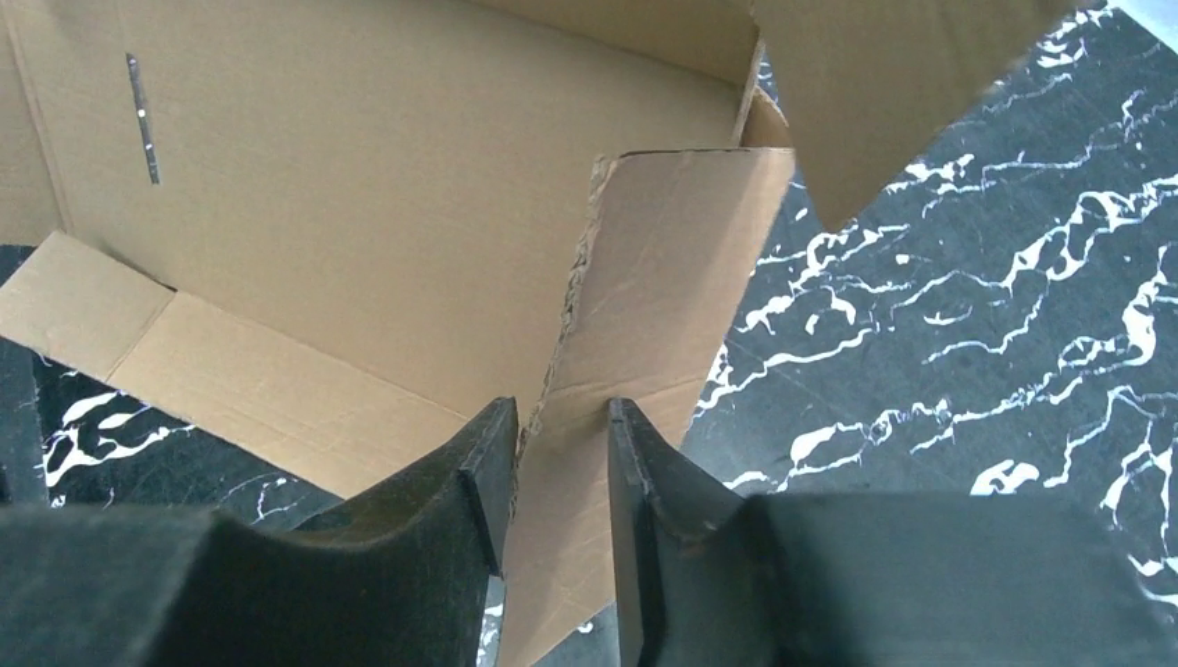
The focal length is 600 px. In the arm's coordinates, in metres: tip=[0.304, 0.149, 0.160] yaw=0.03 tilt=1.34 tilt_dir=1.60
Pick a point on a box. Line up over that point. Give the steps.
Box: pixel (300, 170)
Where the gripper would land: (558, 410)
Offset right in the image ~ -0.105 m
Offset up in the image ~ 0.116 m
Image right, in the arm's axes = (cos(yaw), sin(yaw)) = (cos(0.03), sin(0.03)) = (1.000, 0.030)
Image up, in the arm's axes = (-sin(yaw), cos(yaw)) = (-0.030, 1.000)
Move = offset right * image right + offset up * image up = -0.105 * (1.000, 0.030) + 0.116 * (-0.030, 1.000) = (-0.108, 0.113) m
Target = tip + move = (0.304, 0.149) + (-0.108, 0.113) = (0.196, 0.262) m
Distance to move = sqrt((-0.108)**2 + 0.113**2) = 0.156 m
Already lined up (within 0.02 m)? 0.156 >= 0.02, so no
